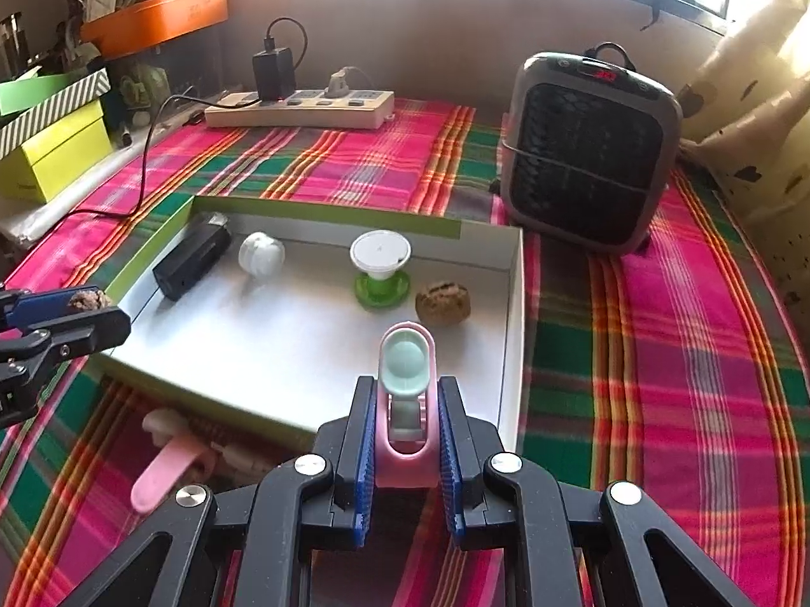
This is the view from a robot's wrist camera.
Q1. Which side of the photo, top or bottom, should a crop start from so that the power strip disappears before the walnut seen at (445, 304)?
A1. top

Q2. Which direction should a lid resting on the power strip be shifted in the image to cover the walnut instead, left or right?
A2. right

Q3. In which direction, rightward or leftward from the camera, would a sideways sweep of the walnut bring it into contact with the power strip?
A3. leftward

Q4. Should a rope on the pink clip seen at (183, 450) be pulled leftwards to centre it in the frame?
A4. no

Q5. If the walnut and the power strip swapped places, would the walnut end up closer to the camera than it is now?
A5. no

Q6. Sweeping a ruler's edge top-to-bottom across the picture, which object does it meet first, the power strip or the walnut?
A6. the power strip

